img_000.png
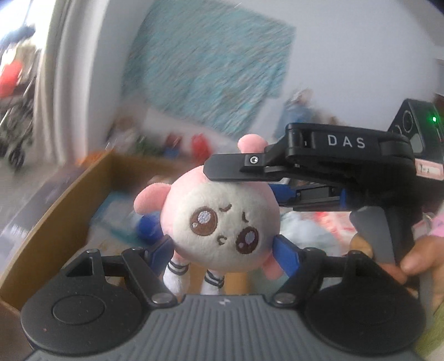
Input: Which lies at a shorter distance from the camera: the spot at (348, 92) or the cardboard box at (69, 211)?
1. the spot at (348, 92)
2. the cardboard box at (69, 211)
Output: 2.
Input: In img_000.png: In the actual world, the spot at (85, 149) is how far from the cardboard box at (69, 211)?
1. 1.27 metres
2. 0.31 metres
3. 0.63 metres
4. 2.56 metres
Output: 1.
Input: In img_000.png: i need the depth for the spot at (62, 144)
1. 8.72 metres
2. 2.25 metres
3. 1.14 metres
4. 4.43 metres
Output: 3.
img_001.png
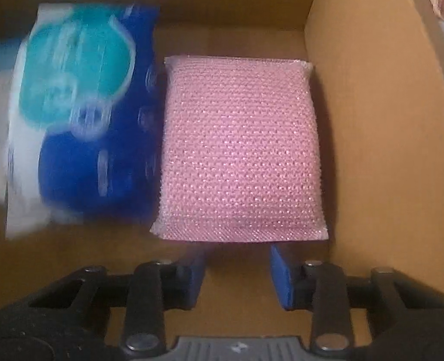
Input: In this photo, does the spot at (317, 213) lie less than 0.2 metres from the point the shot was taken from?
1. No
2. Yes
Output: 2.
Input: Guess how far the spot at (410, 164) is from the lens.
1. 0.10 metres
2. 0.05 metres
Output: 1.
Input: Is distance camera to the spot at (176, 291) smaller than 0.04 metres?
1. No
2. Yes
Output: 1.
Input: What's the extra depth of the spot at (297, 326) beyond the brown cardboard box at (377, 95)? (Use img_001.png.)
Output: 0.05 metres.
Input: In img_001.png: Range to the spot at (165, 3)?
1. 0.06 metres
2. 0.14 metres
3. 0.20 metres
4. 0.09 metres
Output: 3.
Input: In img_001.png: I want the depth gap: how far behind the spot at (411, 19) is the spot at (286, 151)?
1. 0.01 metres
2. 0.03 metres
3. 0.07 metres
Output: 3.
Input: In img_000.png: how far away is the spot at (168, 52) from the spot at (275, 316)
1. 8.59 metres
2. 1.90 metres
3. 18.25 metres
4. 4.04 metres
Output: 2.
